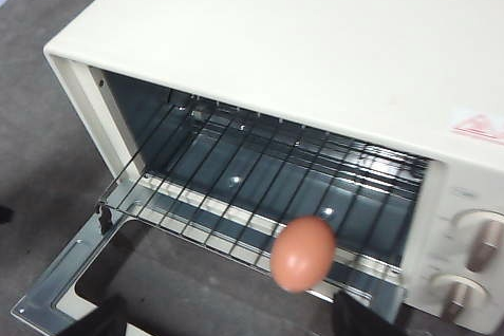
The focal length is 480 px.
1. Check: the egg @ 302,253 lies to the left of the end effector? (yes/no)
no
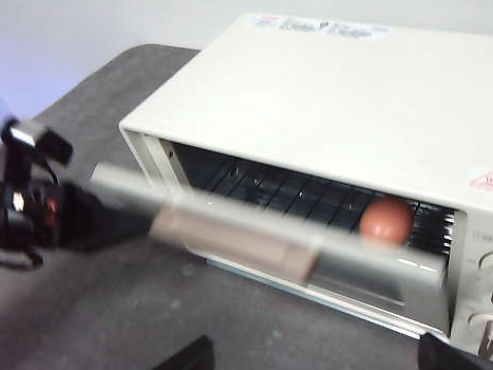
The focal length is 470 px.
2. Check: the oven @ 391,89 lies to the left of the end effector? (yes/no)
no
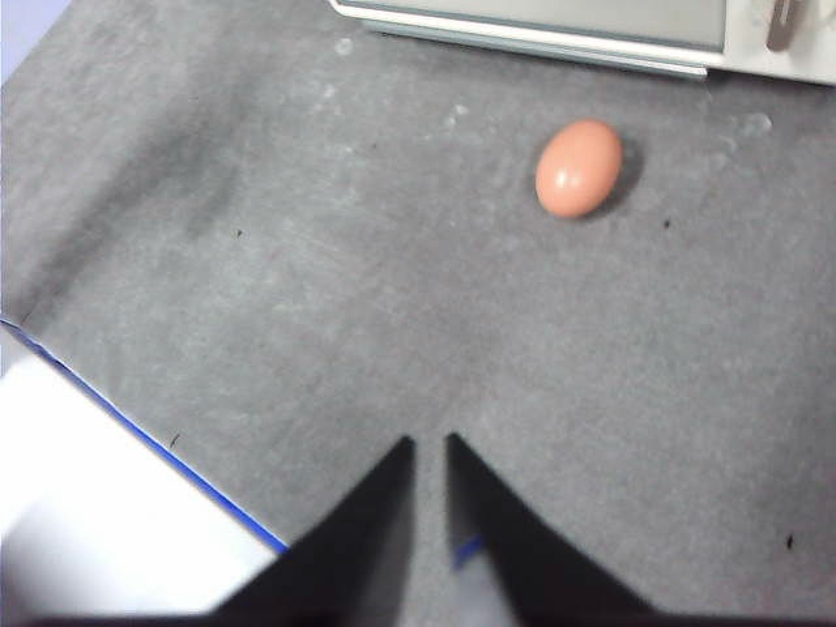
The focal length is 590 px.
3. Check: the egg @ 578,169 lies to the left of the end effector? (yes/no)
no
